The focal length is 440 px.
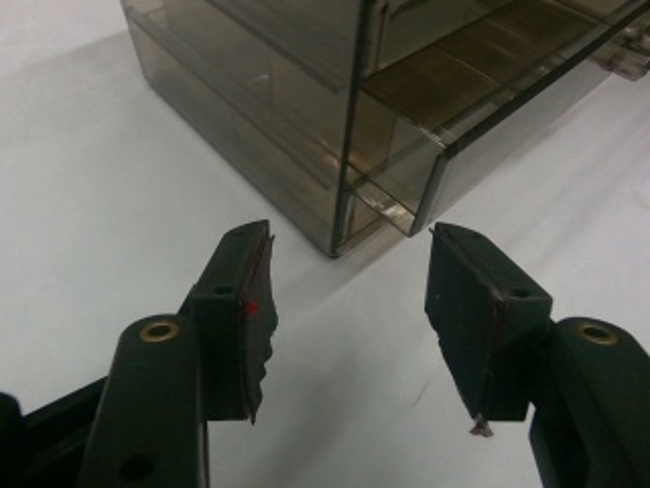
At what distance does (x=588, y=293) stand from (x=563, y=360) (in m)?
0.112

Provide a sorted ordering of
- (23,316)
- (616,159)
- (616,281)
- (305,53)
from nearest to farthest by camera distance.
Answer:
(305,53) → (23,316) → (616,281) → (616,159)

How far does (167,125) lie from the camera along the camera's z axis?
0.646 feet

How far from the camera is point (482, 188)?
18.5cm

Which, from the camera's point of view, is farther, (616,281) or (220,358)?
(616,281)

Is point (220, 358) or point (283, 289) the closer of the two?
point (220, 358)

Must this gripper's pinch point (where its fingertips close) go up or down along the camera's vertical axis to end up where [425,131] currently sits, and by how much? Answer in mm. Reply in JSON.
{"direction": "up", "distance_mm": 33}

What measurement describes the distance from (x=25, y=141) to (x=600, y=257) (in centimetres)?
24.0

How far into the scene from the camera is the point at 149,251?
0.519ft

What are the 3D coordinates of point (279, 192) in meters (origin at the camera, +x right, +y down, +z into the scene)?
(-0.017, -0.019, 0.160)

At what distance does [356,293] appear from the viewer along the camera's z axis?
0.154 m

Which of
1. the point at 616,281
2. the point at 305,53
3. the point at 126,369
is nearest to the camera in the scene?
the point at 126,369

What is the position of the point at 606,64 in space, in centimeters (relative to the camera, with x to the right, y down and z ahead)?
(10.0, -6.4, 15.8)

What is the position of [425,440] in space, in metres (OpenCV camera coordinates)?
(0.029, 0.057, 0.128)

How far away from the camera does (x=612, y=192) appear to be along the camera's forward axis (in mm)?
189

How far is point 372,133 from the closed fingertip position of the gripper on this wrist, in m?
0.036

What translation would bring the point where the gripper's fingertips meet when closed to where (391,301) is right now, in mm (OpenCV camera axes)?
(17, 12, 39)

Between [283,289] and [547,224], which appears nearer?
[283,289]

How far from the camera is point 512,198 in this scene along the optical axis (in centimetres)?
18.3

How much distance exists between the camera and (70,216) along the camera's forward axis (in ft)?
0.542

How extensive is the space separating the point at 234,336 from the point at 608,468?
5.2 centimetres

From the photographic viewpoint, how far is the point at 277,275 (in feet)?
0.510

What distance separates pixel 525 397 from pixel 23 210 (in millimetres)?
179

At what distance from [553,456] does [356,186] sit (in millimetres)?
83

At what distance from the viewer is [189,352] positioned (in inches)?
2.57

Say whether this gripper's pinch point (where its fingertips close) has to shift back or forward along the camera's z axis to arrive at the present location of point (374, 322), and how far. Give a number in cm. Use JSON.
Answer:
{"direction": "forward", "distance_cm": 3.4}
